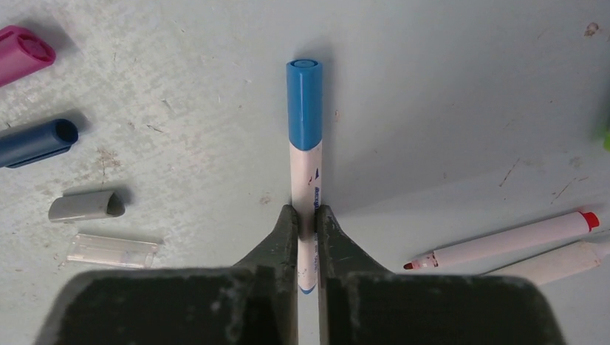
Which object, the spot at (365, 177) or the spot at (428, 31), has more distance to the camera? the spot at (365, 177)
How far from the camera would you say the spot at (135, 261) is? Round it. 7 inches
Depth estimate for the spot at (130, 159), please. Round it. 5 inches
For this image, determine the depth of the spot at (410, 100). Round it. 5 inches
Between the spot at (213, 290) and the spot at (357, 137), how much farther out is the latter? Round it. 4 inches
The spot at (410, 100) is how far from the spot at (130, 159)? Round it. 5 inches
